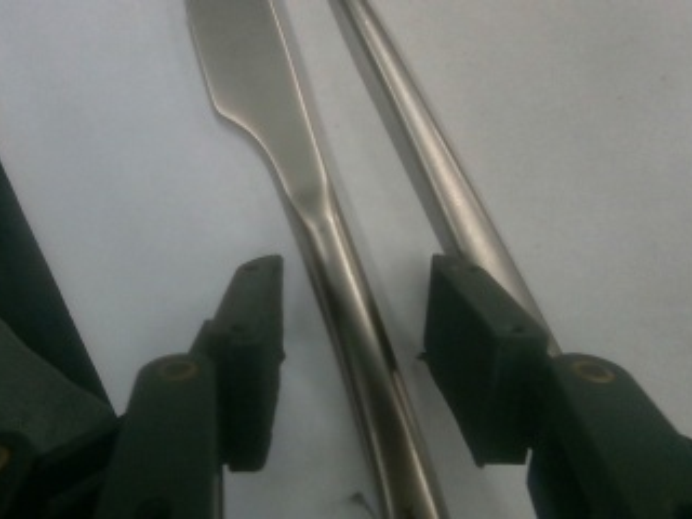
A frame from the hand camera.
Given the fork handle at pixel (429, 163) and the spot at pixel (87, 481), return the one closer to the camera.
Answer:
the spot at pixel (87, 481)
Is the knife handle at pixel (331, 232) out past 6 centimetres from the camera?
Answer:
yep
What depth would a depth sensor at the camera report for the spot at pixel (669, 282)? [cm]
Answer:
about 11.6 centimetres
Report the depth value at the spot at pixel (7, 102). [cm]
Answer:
about 11.5 centimetres
